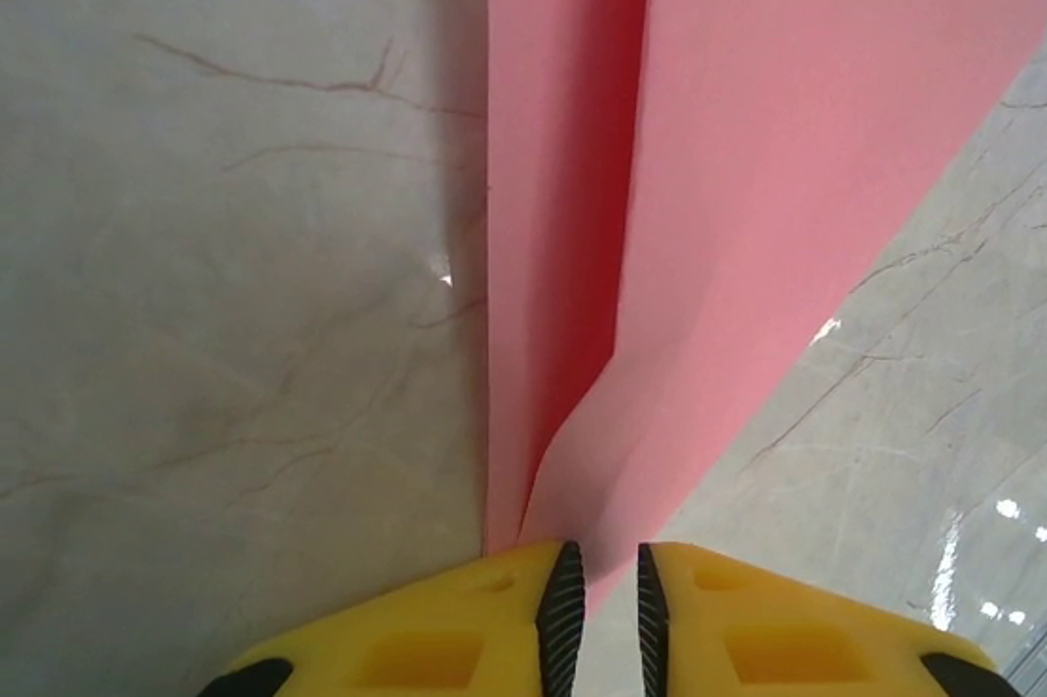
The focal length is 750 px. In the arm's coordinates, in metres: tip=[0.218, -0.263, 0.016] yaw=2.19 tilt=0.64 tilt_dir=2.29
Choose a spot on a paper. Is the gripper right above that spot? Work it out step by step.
Paper: at (796, 125)
Where the gripper would land: (589, 567)
Offset right in the image ≈ 0.031 m
Offset up in the image ≈ 0.053 m
Image right, in the arm's axes = (cos(yaw), sin(yaw)) = (cos(2.19), sin(2.19)) = (-0.580, 0.814)
Image up, in the arm's axes = (-sin(yaw), cos(yaw)) = (-0.814, -0.580)
Move = offset right × image right + offset up × image up = 0.031 × (-0.580, 0.814) + 0.053 × (-0.814, -0.580) = (-0.061, -0.006) m
Target = tip + move = (0.218, -0.263) + (-0.061, -0.006) = (0.157, -0.269) m
Length of the move = √((-0.061)² + (-0.006)²) = 0.061 m
Lined up (within 0.02 m)? 0.061 ≥ 0.02, so no
